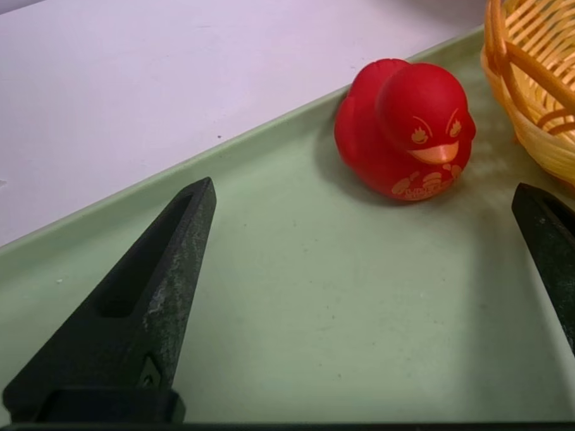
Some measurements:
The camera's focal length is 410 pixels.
The small red duck near <403, 122> is approximately 1.7 inches in width.
Relative to the camera, the green tray near <372, 313> sits at a depth of 4.7 inches.
From the viewpoint of this photo, the small red duck near <403, 122> is 4.3 inches away.
